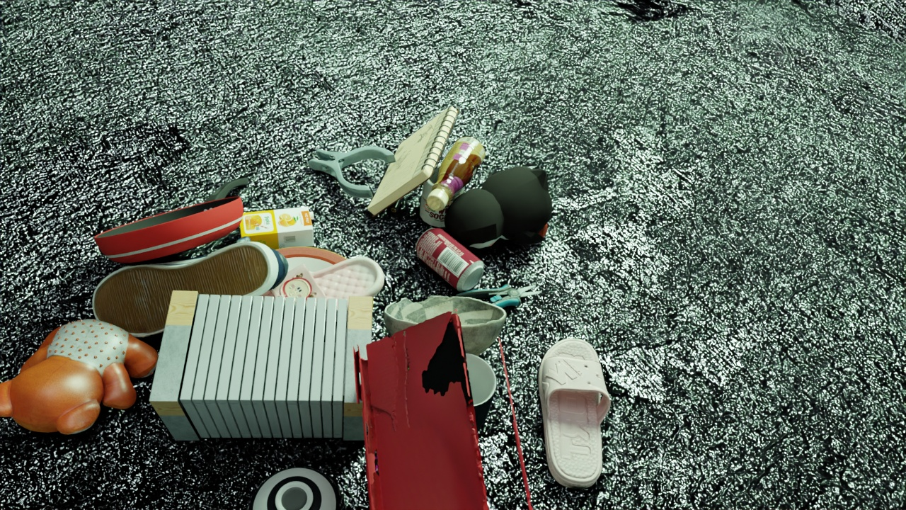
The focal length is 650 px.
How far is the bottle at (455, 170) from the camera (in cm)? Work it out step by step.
Edge pixels: (476, 139), (430, 209)
True span across the view ≈ 14.4 cm
Span in the image = sqrt((476 - 430)^2 + (209 - 139)^2) = 84 px
Distance from the camera = focal length * true span / span in the image = 650 * 14.4 / 84 = 111.4 cm
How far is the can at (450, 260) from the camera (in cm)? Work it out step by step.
Edge pixels: (420, 236), (478, 284)
True span across the view ≈ 12.7 cm
Span in the image = sqrt((478 - 420)^2 + (284 - 236)^2) = 75 px
Distance from the camera = focal length * true span / span in the image = 650 * 12.7 / 75 = 110.1 cm
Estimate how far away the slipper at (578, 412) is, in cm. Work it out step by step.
Edge pixels: (568, 338), (585, 487)
True span across the view ≈ 21.4 cm
Span in the image = sqrt((585 - 568)^2 + (487 - 338)^2) = 150 px
Distance from the camera = focal length * true span / span in the image = 650 * 21.4 / 150 = 92.7 cm
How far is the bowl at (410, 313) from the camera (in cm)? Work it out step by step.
Edge pixels: (385, 307), (499, 335)
True span across the view ≈ 17.2 cm
Span in the image = sqrt((499 - 385)^2 + (335 - 307)^2) = 117 px
Distance from the camera = focal length * true span / span in the image = 650 * 17.2 / 117 = 95.6 cm
